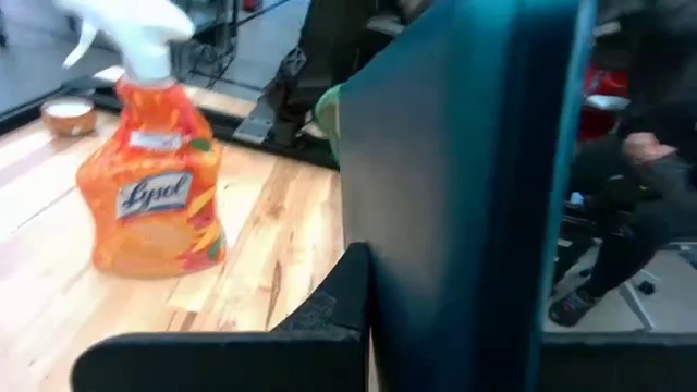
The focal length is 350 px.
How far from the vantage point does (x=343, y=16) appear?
483 millimetres

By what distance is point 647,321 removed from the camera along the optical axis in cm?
166.5

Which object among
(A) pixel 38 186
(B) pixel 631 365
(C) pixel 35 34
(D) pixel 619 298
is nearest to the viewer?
(B) pixel 631 365

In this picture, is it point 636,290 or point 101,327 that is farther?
point 636,290

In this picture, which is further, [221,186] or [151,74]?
[221,186]

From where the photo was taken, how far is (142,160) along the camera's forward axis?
0.992ft

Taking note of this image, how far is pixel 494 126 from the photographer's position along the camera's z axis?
0.142ft

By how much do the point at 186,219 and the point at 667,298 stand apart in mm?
2553

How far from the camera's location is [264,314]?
37.7 cm

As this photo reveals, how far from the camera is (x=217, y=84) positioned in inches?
101.42

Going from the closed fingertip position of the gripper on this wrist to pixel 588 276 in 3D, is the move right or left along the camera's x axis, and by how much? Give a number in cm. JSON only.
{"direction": "right", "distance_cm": 105.0}

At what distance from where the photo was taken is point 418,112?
6.2cm

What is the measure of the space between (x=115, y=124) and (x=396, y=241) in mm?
673

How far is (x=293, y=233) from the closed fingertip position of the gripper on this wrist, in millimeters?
389

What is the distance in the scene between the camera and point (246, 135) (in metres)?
0.62

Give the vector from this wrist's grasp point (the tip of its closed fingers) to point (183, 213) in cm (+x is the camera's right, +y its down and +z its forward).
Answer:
(-17.5, -0.5, 23.5)

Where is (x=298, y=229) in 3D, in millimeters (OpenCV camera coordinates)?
(-74, 41, 496)

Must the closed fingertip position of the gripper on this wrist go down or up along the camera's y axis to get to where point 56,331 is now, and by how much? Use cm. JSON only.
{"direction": "down", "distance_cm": 9.9}

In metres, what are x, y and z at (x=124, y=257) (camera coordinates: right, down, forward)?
(-0.230, 0.058, 0.355)

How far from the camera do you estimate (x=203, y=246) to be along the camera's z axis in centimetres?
38.1

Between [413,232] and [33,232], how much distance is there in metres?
0.49

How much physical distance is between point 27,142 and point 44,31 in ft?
11.62

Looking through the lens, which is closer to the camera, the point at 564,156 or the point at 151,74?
the point at 564,156

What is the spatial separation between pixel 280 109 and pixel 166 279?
311 millimetres

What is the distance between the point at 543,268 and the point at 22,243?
0.50 meters

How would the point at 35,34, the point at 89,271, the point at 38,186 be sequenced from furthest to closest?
the point at 35,34 → the point at 38,186 → the point at 89,271

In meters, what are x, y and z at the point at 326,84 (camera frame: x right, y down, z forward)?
(-0.039, -0.177, 0.541)
